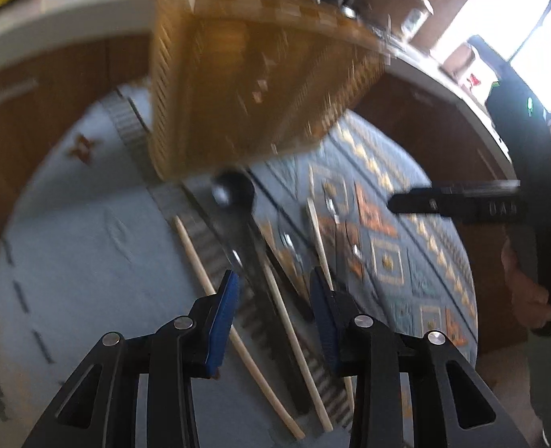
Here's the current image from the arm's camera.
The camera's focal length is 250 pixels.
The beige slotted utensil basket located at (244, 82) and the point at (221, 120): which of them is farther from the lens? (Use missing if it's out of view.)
the point at (221, 120)
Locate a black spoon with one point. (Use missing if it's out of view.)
(233, 190)
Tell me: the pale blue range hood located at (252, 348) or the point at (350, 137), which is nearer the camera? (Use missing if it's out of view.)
missing
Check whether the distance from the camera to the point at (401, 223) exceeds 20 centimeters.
yes
